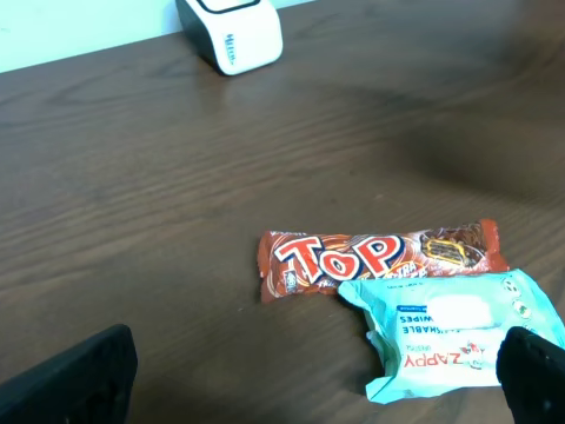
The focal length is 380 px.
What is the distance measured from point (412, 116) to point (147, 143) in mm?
266

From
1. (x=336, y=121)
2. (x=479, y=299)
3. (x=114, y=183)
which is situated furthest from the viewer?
(x=336, y=121)

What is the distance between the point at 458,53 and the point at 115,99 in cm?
42.2

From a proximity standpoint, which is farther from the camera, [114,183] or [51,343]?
[114,183]

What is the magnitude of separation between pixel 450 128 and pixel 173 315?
0.31 m

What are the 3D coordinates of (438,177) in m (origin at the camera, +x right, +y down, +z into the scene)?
(0.138, -0.031, 0.327)

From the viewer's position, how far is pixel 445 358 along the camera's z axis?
0.638 feet

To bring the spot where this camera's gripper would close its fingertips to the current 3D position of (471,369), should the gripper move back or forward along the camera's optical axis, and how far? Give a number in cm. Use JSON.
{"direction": "forward", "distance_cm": 9.9}

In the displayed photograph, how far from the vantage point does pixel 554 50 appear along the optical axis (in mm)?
485

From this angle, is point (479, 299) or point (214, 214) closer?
point (479, 299)

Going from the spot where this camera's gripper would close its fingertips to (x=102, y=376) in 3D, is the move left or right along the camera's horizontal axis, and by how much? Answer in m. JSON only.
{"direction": "left", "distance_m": 0.048}

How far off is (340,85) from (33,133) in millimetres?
318

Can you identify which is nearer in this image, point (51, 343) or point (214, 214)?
point (51, 343)

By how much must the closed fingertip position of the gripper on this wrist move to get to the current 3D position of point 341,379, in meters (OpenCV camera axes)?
(0.028, 0.063, 0.124)

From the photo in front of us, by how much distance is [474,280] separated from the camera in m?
0.22

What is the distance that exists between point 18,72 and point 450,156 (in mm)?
495

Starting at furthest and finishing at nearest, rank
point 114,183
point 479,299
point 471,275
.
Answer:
point 114,183, point 471,275, point 479,299

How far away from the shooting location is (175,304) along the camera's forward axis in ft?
0.84

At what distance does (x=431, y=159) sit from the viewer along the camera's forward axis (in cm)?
34.4

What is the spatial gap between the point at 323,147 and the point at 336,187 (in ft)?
0.18

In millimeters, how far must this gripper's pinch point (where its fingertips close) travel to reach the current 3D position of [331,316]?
156

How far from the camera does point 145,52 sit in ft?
1.64

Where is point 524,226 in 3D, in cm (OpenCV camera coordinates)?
(19.1, 1.2, 28.6)

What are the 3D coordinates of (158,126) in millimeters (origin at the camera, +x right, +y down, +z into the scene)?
(-122, -85, 390)

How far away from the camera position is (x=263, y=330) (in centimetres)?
24.1

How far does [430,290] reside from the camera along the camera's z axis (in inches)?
8.44

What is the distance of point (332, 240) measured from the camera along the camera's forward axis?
0.27 m
